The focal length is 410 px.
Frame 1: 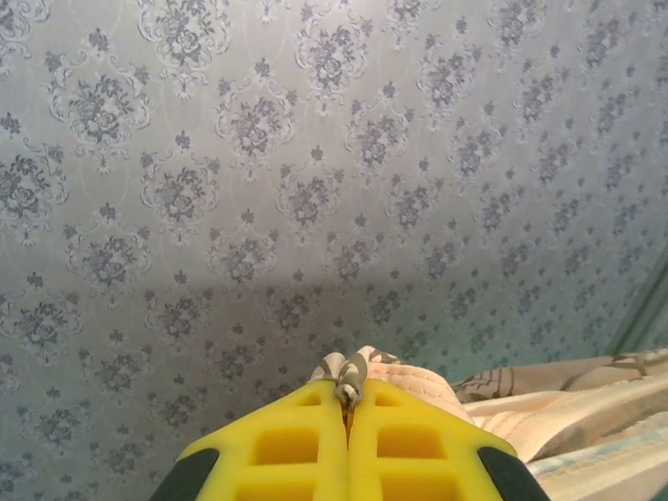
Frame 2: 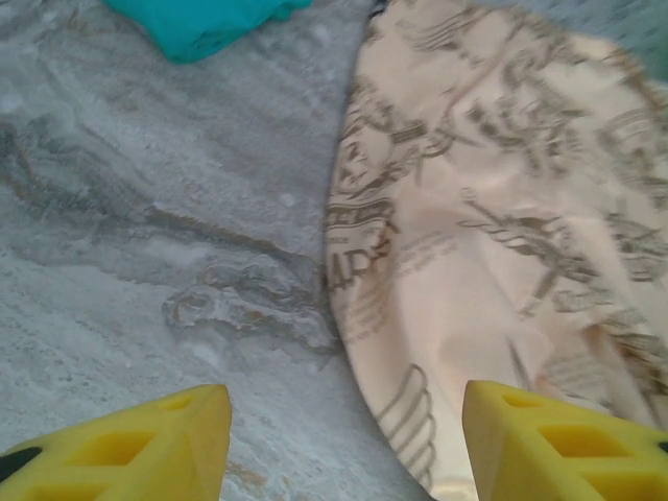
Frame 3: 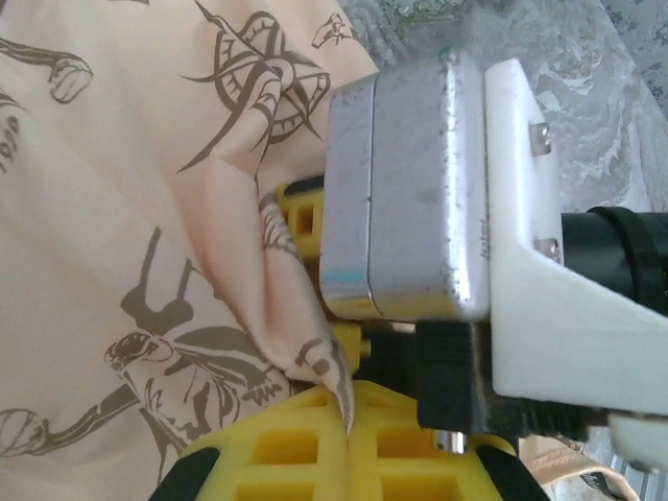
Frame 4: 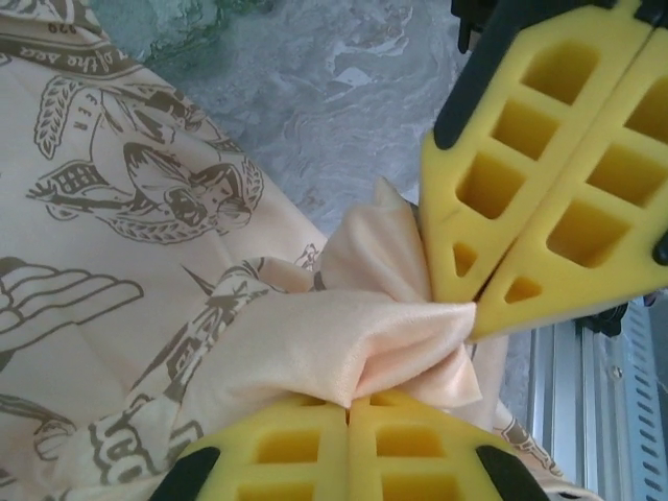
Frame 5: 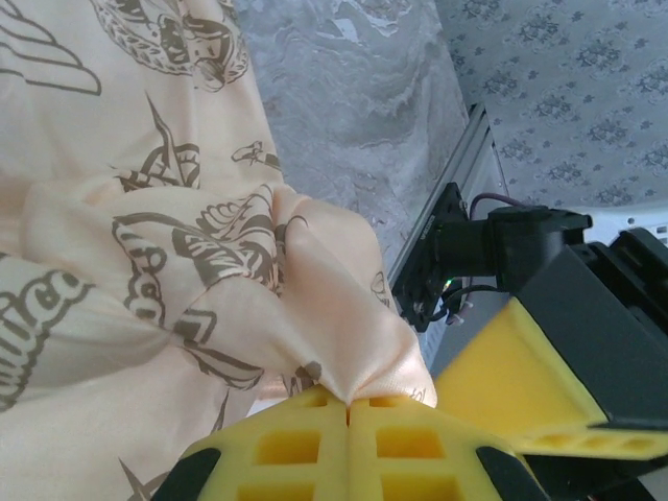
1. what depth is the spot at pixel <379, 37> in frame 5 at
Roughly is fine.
40 cm
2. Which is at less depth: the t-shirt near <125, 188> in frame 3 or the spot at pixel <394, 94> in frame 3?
The spot at pixel <394, 94> in frame 3
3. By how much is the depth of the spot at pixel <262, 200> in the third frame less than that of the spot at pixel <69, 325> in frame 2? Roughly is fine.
6 cm
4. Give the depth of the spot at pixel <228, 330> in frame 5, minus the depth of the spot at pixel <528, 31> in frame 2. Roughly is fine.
-37 cm
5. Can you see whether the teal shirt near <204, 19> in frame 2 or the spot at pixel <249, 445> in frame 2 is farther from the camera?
The teal shirt near <204, 19> in frame 2
